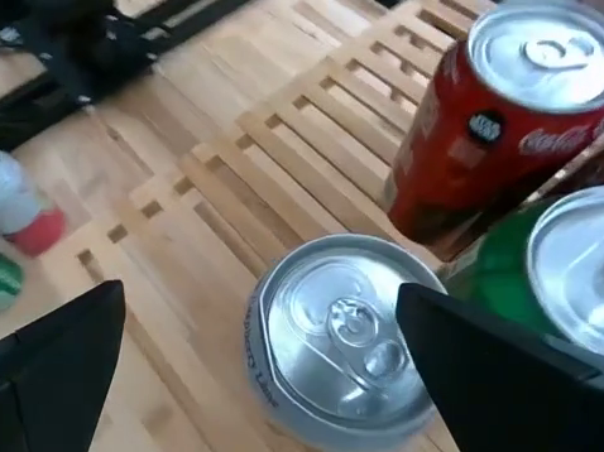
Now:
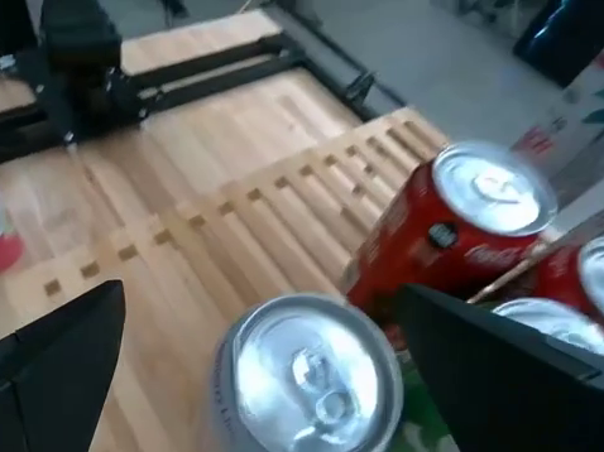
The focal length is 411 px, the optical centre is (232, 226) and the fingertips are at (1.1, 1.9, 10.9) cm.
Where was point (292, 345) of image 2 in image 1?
[327, 296]
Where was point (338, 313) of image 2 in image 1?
[377, 249]
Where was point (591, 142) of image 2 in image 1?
out of view
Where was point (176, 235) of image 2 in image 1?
[196, 181]
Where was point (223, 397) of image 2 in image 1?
[255, 361]
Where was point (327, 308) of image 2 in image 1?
[364, 246]
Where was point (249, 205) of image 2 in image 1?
[269, 133]
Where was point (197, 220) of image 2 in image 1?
[215, 161]
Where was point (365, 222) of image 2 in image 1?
[402, 127]
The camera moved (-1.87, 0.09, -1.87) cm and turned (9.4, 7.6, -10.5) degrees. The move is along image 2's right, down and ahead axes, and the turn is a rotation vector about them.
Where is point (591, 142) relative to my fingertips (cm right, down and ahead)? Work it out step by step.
Same point in image 1: out of view, so can't triangulate
Depth by eye ≈ 25.0 cm
Right of the camera ≈ 22.2 cm
Down from the camera ≈ -5.2 cm
Offset = (right, down, depth) - fingertips = (22.2, -5.2, 25.0) - (1.1, 1.9, 10.9) = (21.1, -7.1, 14.1) cm
Between the fingers? no
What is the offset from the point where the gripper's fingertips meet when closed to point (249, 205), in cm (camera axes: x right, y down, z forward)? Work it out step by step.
Same point in image 1: (269, 133)
Lens distortion: small
Corrected for the turn = (269, 133) rotated by (-9.4, -7.6, 10.5) degrees = (224, 205)
Parallax in x = 224 - 249 = -25 px
Pixels from centre = 224 - 232 = -8 px
Depth = (focal length * move right - pixels from centre * move ahead) / parallax = (411 * (-1.87) - (-8) * (-1.87)) / (-25) = (-768.57 - 14.96) / (-25) = -783.53 / (-25) = 31.3 cm
Right of the camera = (x - centre x) * depth / focal length = (249 - 232) * 31.3 / 411 = 1.3 cm
Down from the camera = (y - centre y) * depth / focal length = (205 - 226) * 31.3 / 411 = -1.6 cm
Offset = (right, down, depth) - fingertips = (1.3, -1.6, 31.3) - (1.1, 1.9, 10.9) = (0.2, -3.5, 20.4) cm
Between the fingers? no
